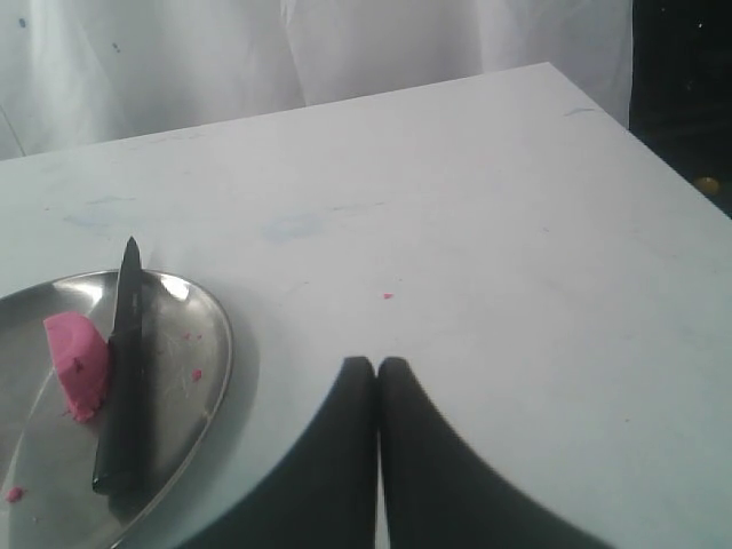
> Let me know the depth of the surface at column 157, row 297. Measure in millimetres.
427 millimeters.
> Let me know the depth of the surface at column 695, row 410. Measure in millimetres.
305 millimeters.
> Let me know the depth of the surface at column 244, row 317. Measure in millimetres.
410 millimeters.
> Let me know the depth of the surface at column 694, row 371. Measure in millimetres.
325 millimeters.
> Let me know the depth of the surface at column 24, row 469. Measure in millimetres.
319 millimeters.
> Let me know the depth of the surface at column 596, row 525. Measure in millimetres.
261 millimeters.
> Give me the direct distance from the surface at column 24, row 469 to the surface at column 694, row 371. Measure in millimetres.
383 millimeters.
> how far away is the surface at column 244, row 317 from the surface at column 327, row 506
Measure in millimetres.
357 millimeters.
